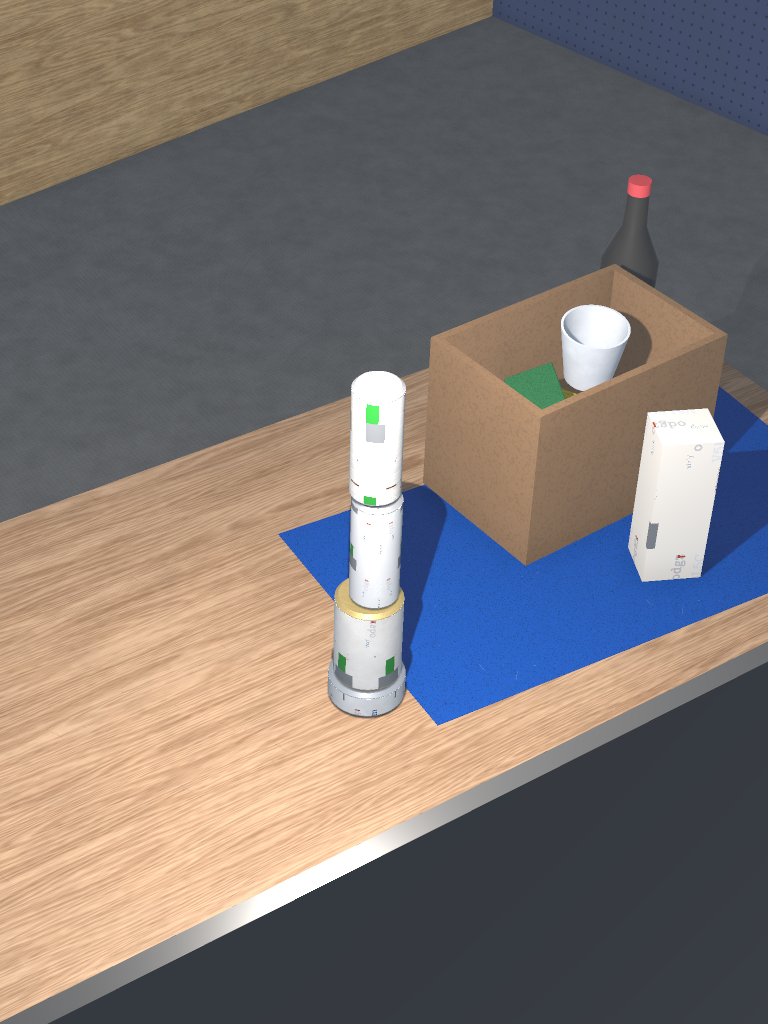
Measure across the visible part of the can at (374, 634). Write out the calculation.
Physical span ≈ 7.2 cm
Edge pixels: (334, 634), (402, 635)
Span in pixels = √((402 − 334)² + (635 − 634)²) = 68 px
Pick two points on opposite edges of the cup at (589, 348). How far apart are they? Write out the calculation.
Physical span ≈ 7.3 cm
Edge pixels: (562, 348), (623, 348)
Span in pixels = 623 − 562 = 61 px
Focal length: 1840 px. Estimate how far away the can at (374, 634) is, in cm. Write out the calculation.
Depth = focal length × physical span ÷ span in pixels = 1840 × 7.2 ÷ 68 = 194.8 cm
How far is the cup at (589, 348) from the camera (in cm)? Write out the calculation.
Depth = focal length × physical span ÷ span in pixels = 1840 × 7.3 ÷ 61 = 220.2 cm
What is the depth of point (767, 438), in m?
2.43
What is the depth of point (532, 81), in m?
5.25
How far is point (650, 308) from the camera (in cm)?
230.6
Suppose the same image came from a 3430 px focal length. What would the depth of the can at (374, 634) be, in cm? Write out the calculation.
Depth = focal length × physical span ÷ span in pixels = 3430 × 7.2 ÷ 68 = 363.2 cm
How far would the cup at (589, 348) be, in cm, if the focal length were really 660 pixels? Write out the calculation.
Depth = focal length × physical span ÷ span in pixels = 660 × 7.3 ÷ 61 = 79.0 cm
